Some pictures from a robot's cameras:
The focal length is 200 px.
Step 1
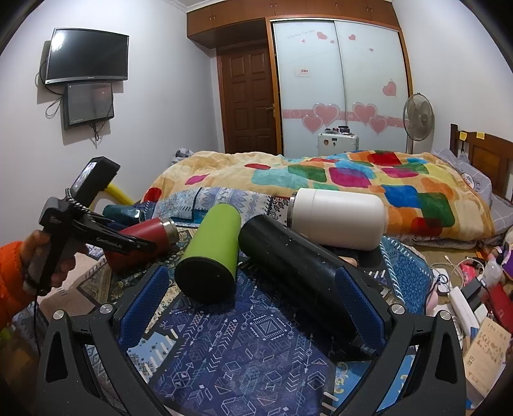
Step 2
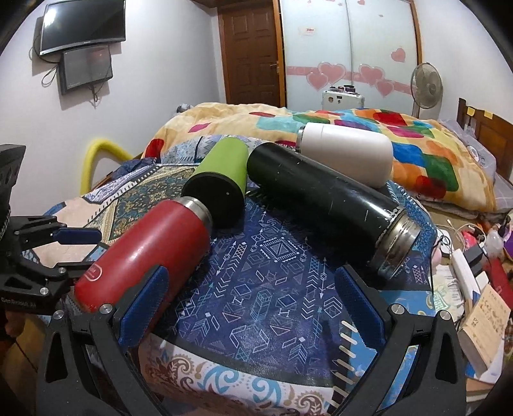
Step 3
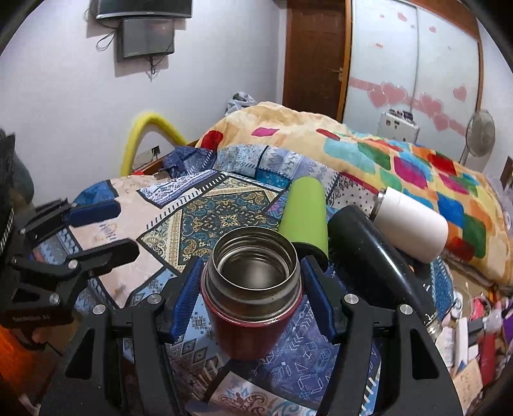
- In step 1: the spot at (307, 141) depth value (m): 1.95
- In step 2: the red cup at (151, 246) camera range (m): 0.11
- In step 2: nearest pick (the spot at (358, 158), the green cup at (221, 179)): green cup at (221, 179)
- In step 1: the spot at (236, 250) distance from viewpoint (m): 0.23
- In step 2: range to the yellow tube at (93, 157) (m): 0.95
